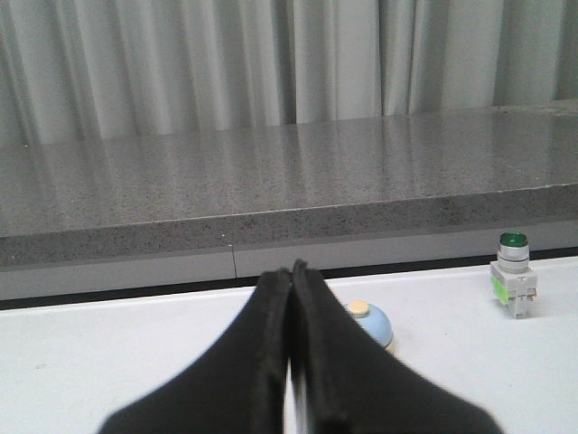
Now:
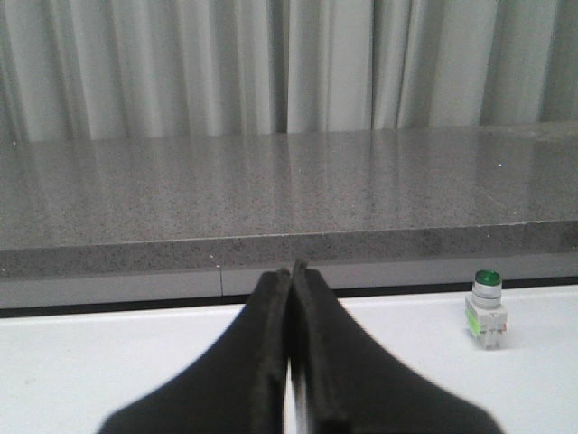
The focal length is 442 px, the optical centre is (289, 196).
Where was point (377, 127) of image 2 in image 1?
[388, 114]
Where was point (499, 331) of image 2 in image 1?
[530, 297]
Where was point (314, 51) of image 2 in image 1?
[320, 40]
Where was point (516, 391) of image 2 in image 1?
[550, 356]
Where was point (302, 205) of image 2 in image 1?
[314, 183]
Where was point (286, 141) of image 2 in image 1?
[296, 130]
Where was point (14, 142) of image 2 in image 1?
[26, 145]
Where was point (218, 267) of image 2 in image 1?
[230, 246]
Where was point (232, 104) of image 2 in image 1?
[240, 98]
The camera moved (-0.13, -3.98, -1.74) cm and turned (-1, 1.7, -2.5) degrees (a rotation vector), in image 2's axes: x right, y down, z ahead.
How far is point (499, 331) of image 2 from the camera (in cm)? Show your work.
Match in image 1: (530, 297)
Lens distortion: small
With the camera's turn undone = (530, 297) rotated by (1, -1.7, 2.5) degrees = (508, 297)
Parallax in y = 297 − 331 = -34 px
Pixels from centre = 297 − 196 = 101 px
Depth = (focal length × move down − pixels from centre × move ahead) ÷ parallax = (442 × (-3.98) − 101 × (-1.74)) ÷ (-34) = (-1759.16 − (-175.74)) ÷ (-34) = -1583.42 ÷ (-34) = 46.6 cm
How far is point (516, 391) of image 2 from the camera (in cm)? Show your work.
Match in image 1: (550, 356)
Lens distortion: small
With the camera's turn undone = (550, 356) rotated by (1, -1.7, 2.5) degrees = (524, 355)
Parallax in y = 355 − 391 = -36 px
Pixels from centre = 355 − 196 = 159 px
Depth = (focal length × move down − pixels from centre × move ahead) ÷ parallax = (442 × (-3.98) − 159 × (-1.74)) ÷ (-36) = (-1759.16 − (-276.66)) ÷ (-36) = -1482.5 ÷ (-36) = 41.2 cm
